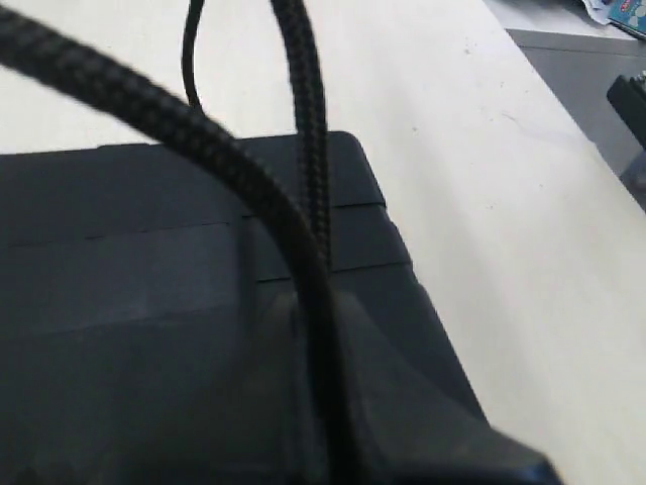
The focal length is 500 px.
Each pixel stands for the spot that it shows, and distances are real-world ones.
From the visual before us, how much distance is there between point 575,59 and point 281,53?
1.964 ft

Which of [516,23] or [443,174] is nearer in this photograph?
[443,174]

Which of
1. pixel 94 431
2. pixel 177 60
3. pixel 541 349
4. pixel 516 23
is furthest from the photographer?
pixel 516 23

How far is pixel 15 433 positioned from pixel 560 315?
0.283m

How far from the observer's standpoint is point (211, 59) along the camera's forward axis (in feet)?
1.373

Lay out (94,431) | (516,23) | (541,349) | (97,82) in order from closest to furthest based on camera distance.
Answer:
(97,82) < (94,431) < (541,349) < (516,23)

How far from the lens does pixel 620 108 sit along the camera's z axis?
43.2cm

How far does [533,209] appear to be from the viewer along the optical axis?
360mm

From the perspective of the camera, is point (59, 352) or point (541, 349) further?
point (541, 349)

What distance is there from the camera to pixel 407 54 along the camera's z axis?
468 mm

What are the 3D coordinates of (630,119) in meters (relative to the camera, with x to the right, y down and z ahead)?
(0.262, -0.085, 0.425)

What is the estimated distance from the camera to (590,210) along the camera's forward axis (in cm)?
36.9

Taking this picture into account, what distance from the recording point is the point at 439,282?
306 mm

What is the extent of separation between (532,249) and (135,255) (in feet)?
0.826

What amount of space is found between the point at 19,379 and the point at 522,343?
0.815 ft

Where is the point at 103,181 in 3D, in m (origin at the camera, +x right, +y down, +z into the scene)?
(-0.105, -0.019, 0.241)

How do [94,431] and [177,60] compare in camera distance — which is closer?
[94,431]

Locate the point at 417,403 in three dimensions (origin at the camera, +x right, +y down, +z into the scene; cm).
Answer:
(1.4, 2.7, 7.4)

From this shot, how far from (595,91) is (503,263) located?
695 millimetres

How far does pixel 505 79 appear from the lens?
0.463 metres

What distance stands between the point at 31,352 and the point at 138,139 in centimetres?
19.6

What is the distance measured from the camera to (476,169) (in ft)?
1.244

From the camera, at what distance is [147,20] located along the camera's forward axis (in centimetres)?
44.2
